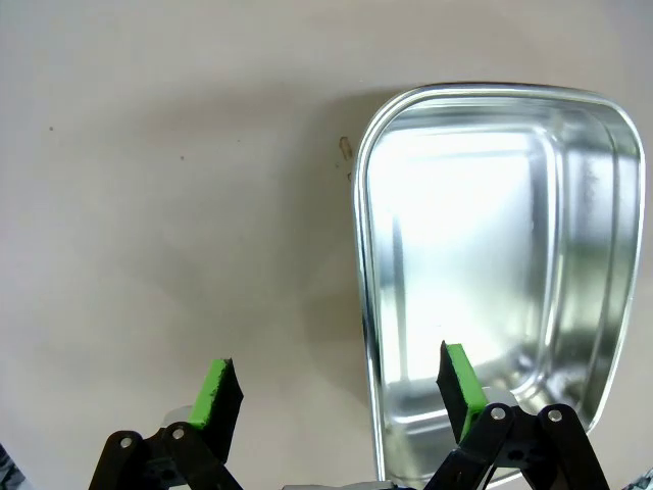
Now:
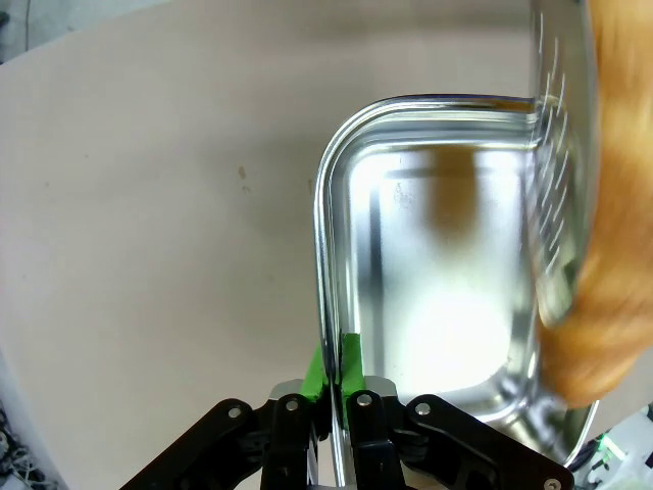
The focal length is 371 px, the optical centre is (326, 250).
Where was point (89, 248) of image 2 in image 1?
[71, 287]
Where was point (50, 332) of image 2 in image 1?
[37, 401]
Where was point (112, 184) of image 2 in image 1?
[98, 175]
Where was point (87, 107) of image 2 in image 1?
[51, 45]
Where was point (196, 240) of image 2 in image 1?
[261, 272]
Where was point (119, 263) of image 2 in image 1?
[125, 312]
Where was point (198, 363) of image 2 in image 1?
[267, 449]
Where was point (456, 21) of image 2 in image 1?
out of view
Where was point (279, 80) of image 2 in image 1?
out of view
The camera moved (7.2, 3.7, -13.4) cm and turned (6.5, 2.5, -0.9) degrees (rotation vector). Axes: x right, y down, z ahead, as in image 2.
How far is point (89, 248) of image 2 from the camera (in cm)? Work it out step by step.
In image 1: (71, 287)
Lens distortion: too large to triangulate
Estimated depth ~ 28.8 cm
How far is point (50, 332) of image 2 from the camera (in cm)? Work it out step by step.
In image 1: (37, 401)
Lens distortion: too large to triangulate
Estimated depth ~ 29.5 cm
